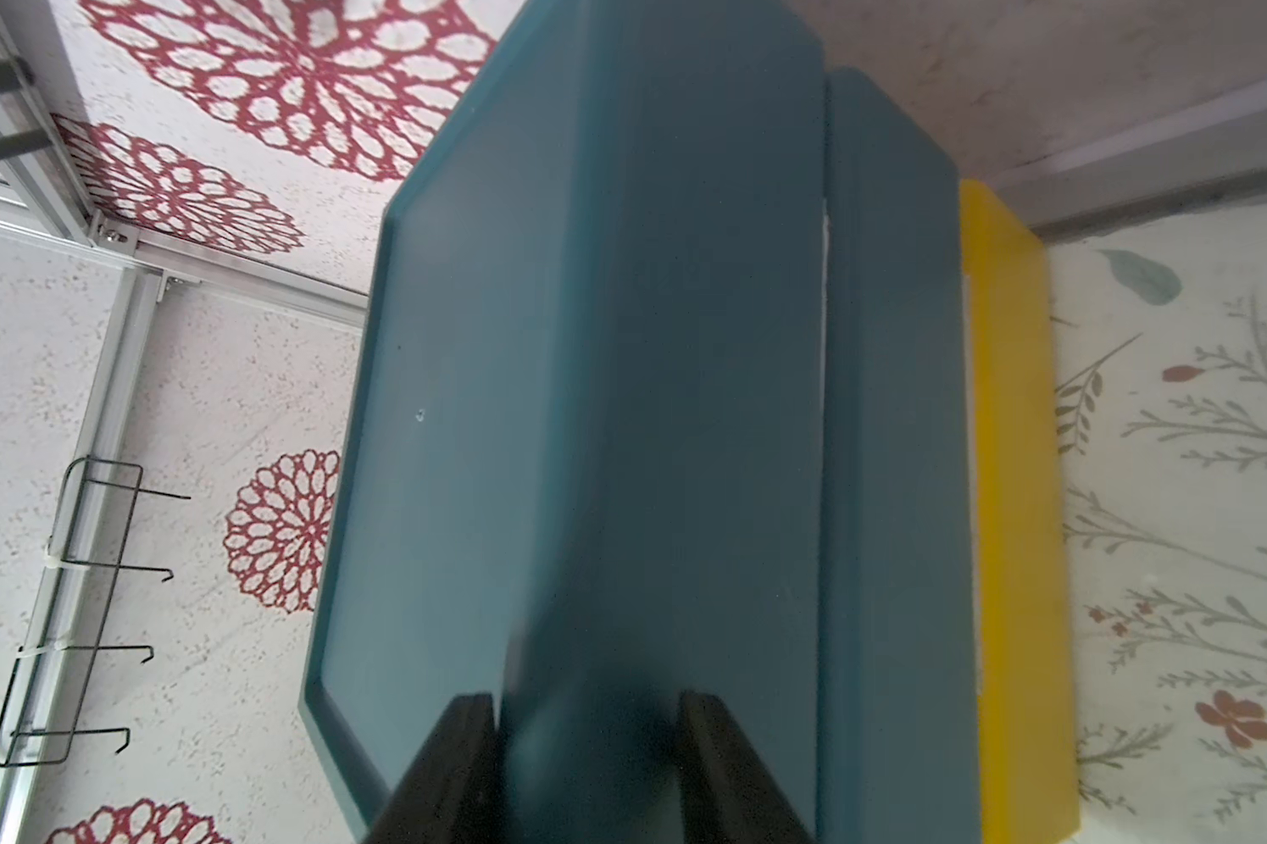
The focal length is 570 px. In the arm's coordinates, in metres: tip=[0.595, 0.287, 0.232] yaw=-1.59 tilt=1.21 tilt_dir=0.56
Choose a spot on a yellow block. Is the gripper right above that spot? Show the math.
Yellow block: at (1028, 719)
Spot straight below the gripper: (587, 731)
Offset right in the picture: about 0.005 m
Offset up in the picture: about -0.001 m
Picture right, in the arm's axes = (cos(yaw), sin(yaw)) = (cos(-1.59), sin(-1.59)) = (-0.019, -1.000)
Picture up, in the arm's axes = (-sin(yaw), cos(yaw)) = (1.000, -0.019)
Move = offset right * picture right + offset up * picture up = 0.005 * (-0.019, -1.000) + (-0.001) * (1.000, -0.019) = (-0.001, -0.005) m
Target = tip + move = (0.595, 0.287) + (-0.001, -0.005) = (0.594, 0.282) m
Length of the move = sqrt((-0.001)^2 + (-0.005)^2) = 0.005 m
Lined up (within 0.02 m)? 0.005 < 0.02, so yes
